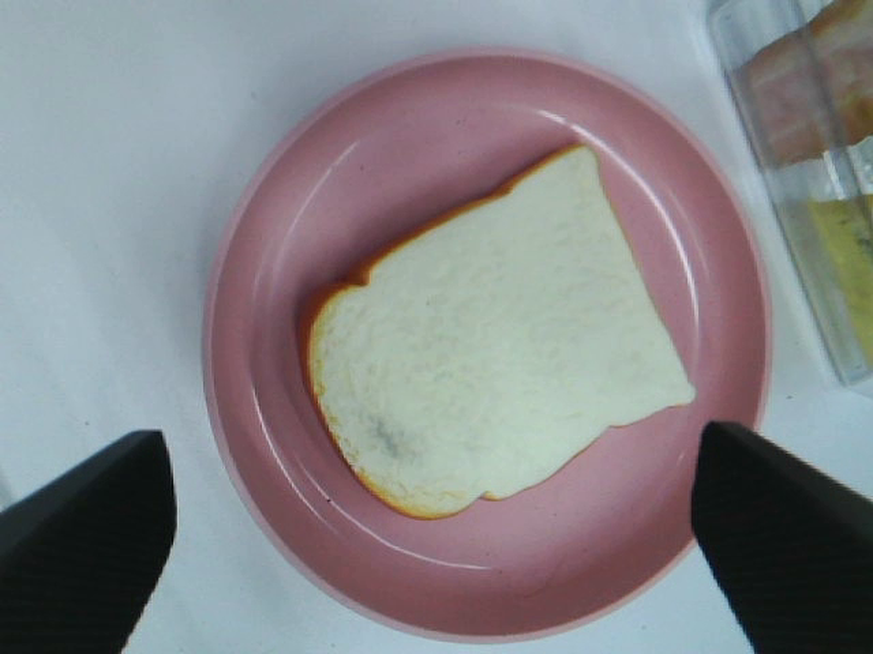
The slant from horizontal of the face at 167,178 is 0°.
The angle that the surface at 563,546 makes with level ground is 24°.
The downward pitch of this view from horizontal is 78°.
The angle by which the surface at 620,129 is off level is 54°.
